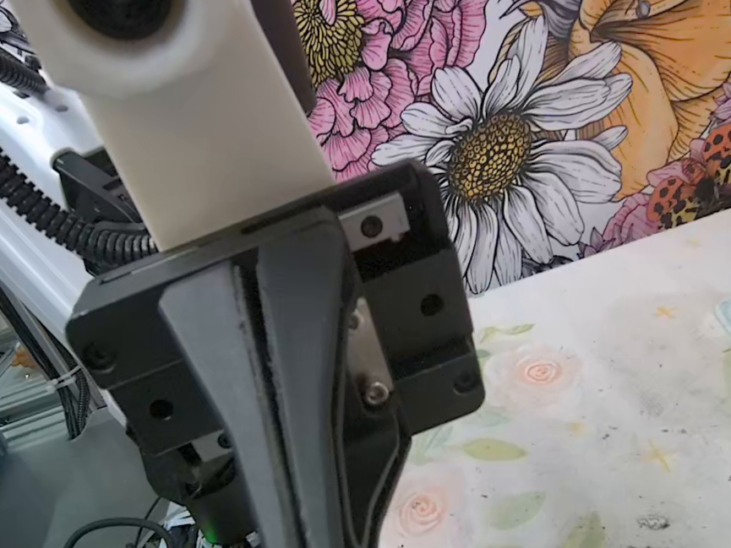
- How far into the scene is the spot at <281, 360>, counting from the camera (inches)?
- 4.4in.
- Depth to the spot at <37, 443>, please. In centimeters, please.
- Roughly 70.0cm.
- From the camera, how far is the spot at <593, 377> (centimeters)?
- Its depth is about 48.4cm.
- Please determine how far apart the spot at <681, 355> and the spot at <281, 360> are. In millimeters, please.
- That's roughly 465mm.
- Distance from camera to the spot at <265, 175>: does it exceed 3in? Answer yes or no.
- Yes.
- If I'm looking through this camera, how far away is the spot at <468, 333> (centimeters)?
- It's roughly 16.8cm from the lens.
